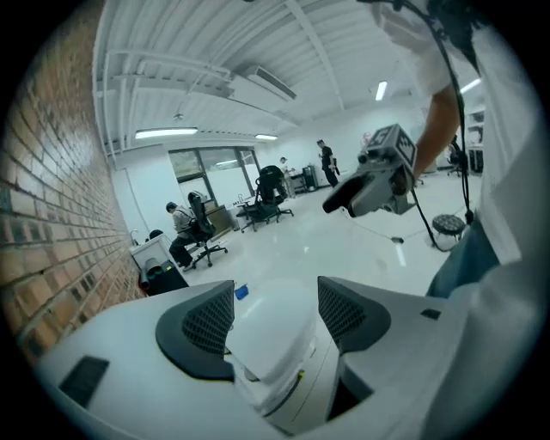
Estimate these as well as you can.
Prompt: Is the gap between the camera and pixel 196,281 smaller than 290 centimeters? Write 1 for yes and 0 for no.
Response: 1

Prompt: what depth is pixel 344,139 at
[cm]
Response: Approximately 373.0 centimeters.

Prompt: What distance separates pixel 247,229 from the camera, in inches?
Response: The depth is 126.2 inches.

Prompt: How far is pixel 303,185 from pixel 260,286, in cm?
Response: That's roughly 452.8 centimeters.

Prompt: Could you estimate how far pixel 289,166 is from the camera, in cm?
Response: I'd estimate 503.1 centimeters.

